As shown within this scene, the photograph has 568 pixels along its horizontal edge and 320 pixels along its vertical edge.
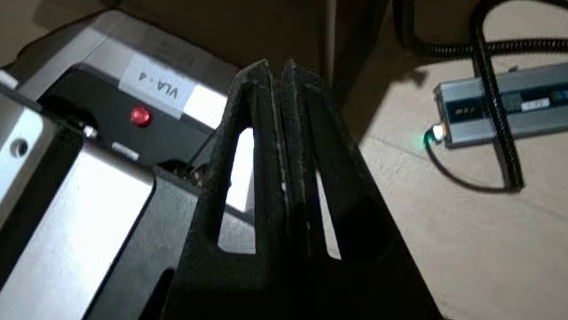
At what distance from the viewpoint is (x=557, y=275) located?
0.969m

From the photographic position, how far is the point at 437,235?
99.7 centimetres

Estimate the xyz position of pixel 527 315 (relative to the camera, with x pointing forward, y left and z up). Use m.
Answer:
(0.970, -0.379, -0.240)

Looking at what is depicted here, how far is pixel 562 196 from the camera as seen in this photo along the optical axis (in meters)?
0.975

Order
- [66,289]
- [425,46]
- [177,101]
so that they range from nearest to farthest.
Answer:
[66,289], [177,101], [425,46]

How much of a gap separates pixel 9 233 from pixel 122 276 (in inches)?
3.31

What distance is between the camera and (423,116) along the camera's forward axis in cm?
101.4

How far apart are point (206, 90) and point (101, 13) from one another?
21.5cm

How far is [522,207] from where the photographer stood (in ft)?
3.223

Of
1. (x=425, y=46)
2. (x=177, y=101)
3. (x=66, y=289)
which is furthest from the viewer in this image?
(x=425, y=46)

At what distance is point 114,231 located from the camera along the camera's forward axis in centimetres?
32.2

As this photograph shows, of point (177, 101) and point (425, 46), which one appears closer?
point (177, 101)

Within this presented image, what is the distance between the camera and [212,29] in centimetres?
111.7

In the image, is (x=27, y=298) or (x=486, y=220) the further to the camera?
(x=486, y=220)

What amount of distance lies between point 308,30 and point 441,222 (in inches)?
16.51

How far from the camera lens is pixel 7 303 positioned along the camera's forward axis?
0.322 metres

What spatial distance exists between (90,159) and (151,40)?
530 millimetres

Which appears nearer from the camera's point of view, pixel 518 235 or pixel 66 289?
pixel 66 289

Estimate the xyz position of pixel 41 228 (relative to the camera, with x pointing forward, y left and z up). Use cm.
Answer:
(32.8, 14.2, -3.9)

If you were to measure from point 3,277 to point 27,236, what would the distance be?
0.028 m

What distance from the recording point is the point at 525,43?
996 millimetres

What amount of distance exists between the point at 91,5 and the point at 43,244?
36.37 inches

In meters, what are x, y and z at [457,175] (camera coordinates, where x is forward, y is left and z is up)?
(0.998, -0.286, -0.022)
